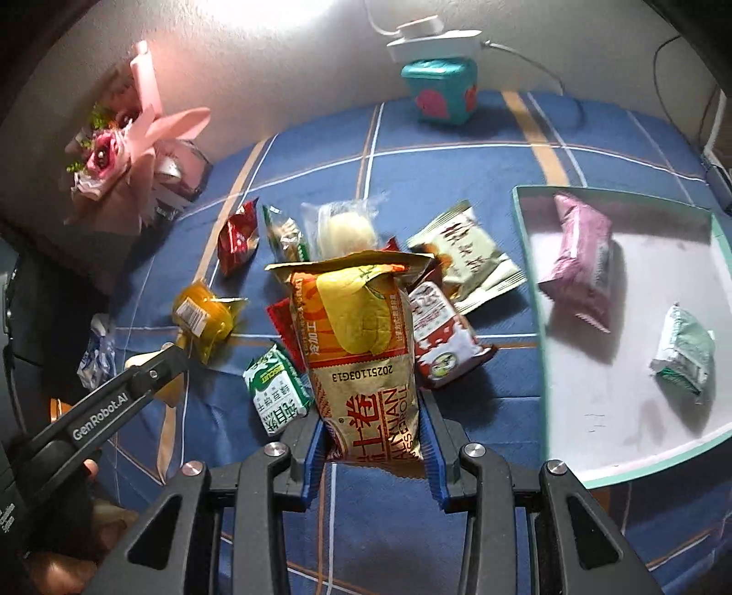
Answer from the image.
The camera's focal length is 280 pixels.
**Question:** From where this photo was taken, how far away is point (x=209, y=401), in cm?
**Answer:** 25.5 cm

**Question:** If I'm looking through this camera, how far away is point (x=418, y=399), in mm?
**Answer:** 108 mm

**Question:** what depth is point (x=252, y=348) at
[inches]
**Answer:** 10.2 in

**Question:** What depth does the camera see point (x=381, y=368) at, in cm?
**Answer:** 9.5 cm

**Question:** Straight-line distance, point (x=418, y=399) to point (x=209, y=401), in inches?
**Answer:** 9.7 in

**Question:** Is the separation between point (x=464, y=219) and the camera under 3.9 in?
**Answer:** No

